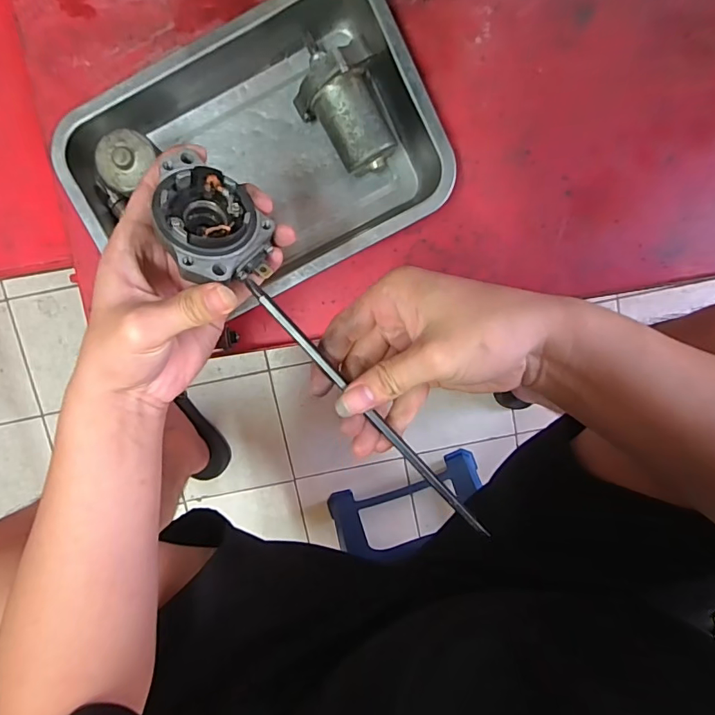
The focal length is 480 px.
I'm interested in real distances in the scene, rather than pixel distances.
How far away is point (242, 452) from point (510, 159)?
60.6cm

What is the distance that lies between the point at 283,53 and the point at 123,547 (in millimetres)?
433

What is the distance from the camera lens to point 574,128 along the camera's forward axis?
0.468 m

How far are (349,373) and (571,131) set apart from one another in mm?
352

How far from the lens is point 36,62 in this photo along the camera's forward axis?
0.443 m

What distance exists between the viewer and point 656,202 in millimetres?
475

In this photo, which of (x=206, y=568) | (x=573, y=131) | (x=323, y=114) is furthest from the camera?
(x=573, y=131)

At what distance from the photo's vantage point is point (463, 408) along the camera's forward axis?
817 mm

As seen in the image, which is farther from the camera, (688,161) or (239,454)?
(239,454)

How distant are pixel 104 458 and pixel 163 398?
4.9cm

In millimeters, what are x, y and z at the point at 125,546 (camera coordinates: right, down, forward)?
(-144, 118, 286)

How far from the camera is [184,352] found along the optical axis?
0.302 m

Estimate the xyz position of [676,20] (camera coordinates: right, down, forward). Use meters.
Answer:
(0.288, -0.303, 0.457)

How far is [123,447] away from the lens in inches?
11.27

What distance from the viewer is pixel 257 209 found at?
279 mm

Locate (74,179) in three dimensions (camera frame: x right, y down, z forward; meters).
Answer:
(-0.245, -0.152, 0.419)

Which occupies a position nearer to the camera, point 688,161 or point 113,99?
point 113,99

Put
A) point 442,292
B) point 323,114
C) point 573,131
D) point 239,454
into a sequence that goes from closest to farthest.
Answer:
1. point 442,292
2. point 323,114
3. point 573,131
4. point 239,454

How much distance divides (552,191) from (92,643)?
51.7 cm

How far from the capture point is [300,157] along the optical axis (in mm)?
459

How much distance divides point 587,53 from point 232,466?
0.735 meters

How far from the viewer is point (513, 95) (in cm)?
46.0
